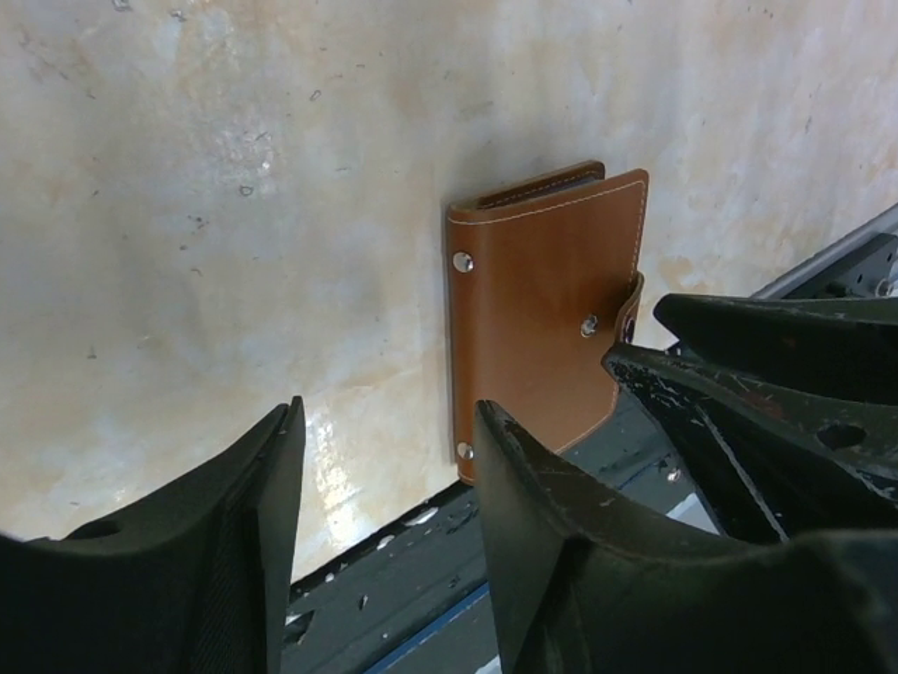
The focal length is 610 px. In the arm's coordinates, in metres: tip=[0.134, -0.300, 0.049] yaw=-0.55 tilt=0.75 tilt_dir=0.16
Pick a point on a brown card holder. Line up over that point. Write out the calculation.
Brown card holder: at (545, 238)
Where the gripper would land: (312, 360)
Gap right in the image ≈ 0.075 m
Gap up in the image ≈ 0.029 m
Image right, in the arm's axes = (cos(yaw), sin(yaw)) = (cos(-0.55), sin(-0.55)) = (0.853, -0.523)
Image up, in the arm's axes = (-sin(yaw), cos(yaw)) = (0.523, 0.853)
Move = gap right × image right + gap up × image up = 0.075 × (0.853, -0.523) + 0.029 × (0.523, 0.853) = (0.079, -0.014) m
Goal = tip + move = (0.134, -0.300) + (0.079, -0.014) = (0.213, -0.314) m
Length of the move = √(0.079² + (-0.014)²) = 0.080 m
Lined up already (within 0.02 m)? 0.080 ≥ 0.02, so no
